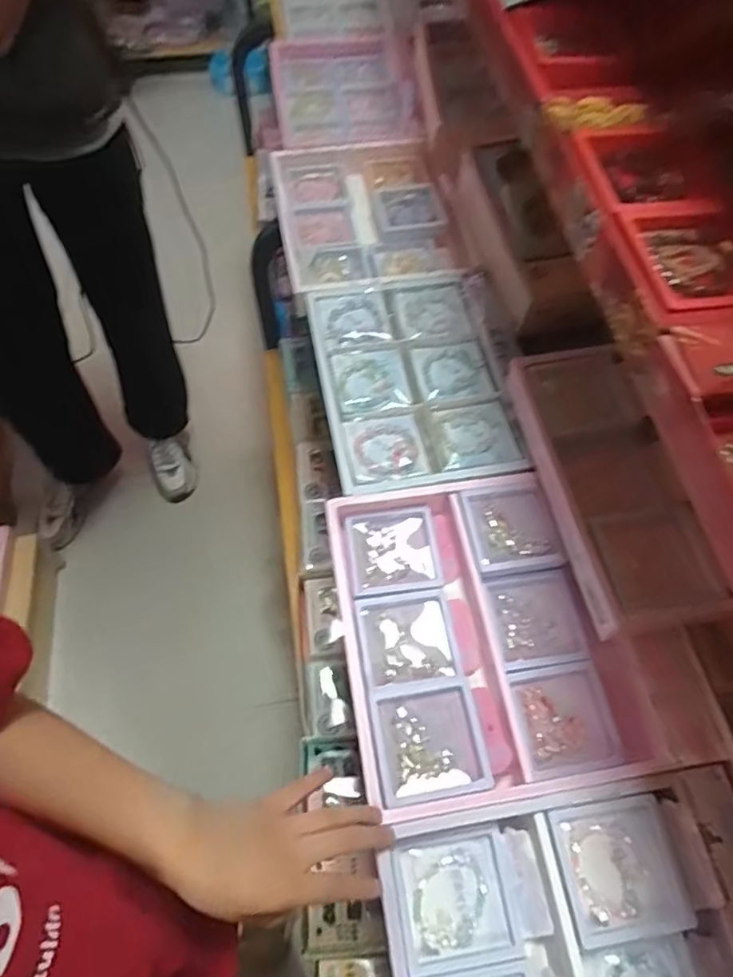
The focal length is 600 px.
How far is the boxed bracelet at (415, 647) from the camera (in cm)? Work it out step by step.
Edges: (363, 653), (452, 638)
Real size ≈ 8.4 cm
Size in the image = √((452 - 363)² + (653 - 638)²) = 90 px
Distance = focal length × real size / size in the image = 600 × 8.4 / 90 = 56.0 cm
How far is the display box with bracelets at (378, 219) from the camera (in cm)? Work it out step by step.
Edges: (279, 228), (443, 201)
Real size ≈ 23.1 cm
Size in the image = √((443 - 279)² + (228 - 201)²) = 166 px
Distance = focal length × real size / size in the image = 600 × 23.1 / 166 = 83.5 cm
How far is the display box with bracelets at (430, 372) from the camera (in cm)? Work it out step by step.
Edges: (397, 280), (435, 482)
Real size ≈ 23.7 cm
Size in the image = √((435 - 397)² + (482 - 280)²) = 206 px
Distance = focal length × real size / size in the image = 600 × 23.7 / 206 = 69.0 cm
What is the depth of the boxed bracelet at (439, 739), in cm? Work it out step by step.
Edges: (377, 757), (482, 737)
Real size ≈ 9.0 cm
Size in the image = √((482 - 377)² + (757 - 737)²) = 107 px
Distance = focal length × real size / size in the image = 600 × 9.0 / 107 = 50.5 cm
